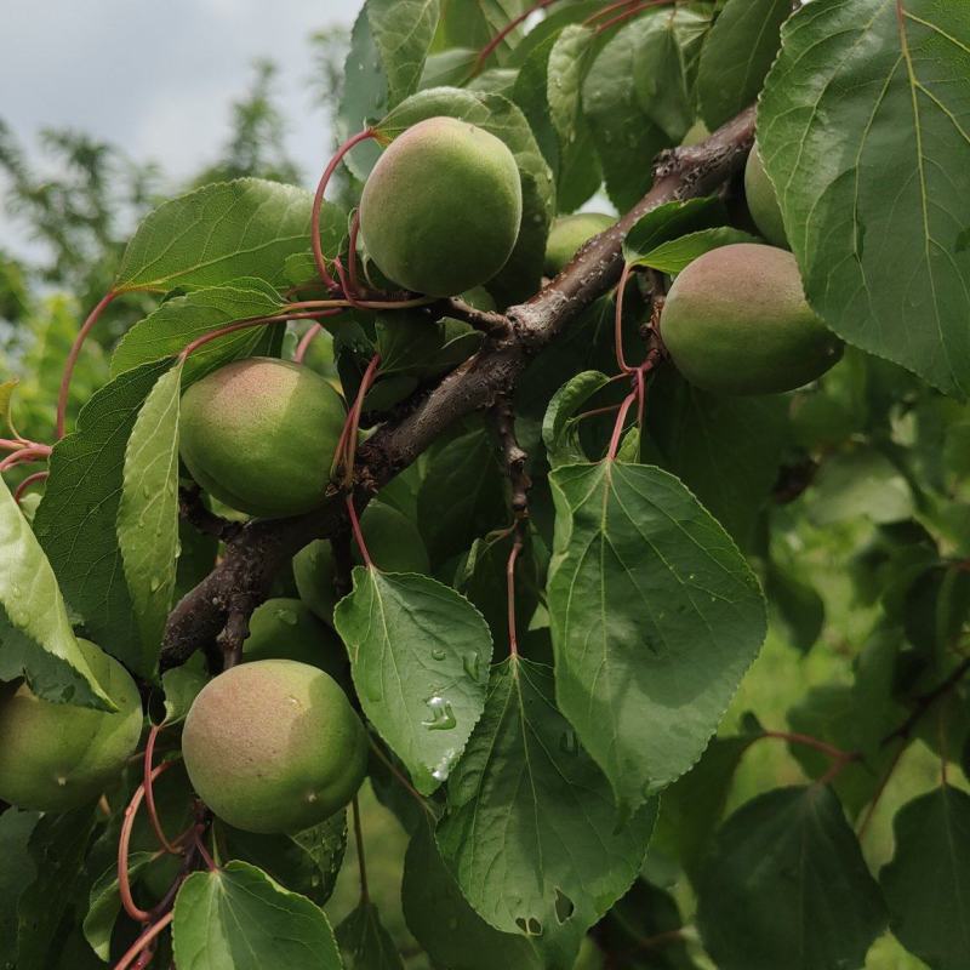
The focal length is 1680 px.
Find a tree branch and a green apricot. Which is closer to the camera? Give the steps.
Tree branch: at (448, 398), depth ≈ 38.9 cm
Green apricot: at (274, 747), depth ≈ 34.4 cm
Compare the depths: 34.4 < 38.9
Closer: green apricot
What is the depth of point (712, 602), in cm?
33.7
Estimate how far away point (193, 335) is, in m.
0.371
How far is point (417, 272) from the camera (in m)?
0.363
